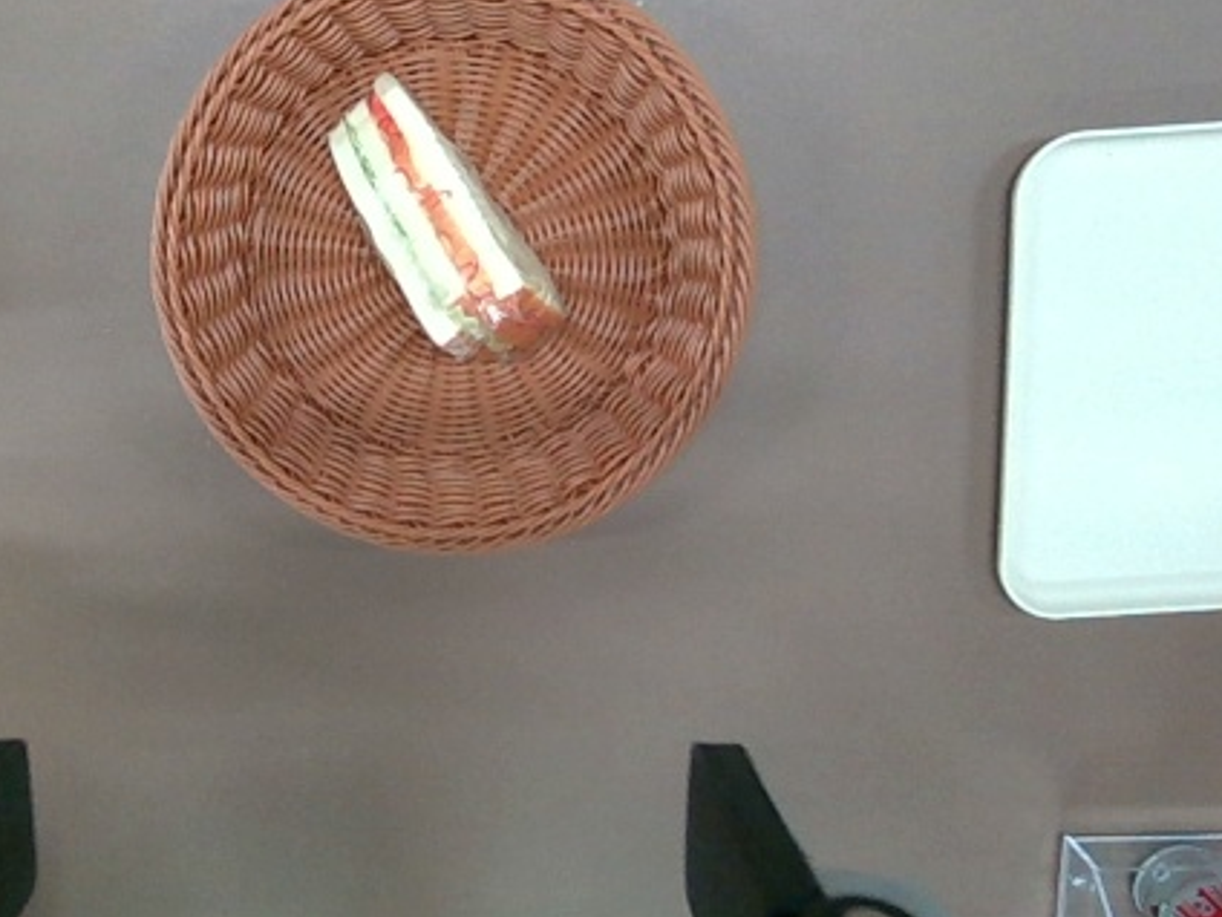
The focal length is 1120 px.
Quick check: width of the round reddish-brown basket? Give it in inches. approximately 11.4 in
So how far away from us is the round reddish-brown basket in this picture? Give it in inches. approximately 23.4 in
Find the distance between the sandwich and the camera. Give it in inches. approximately 19.4 in
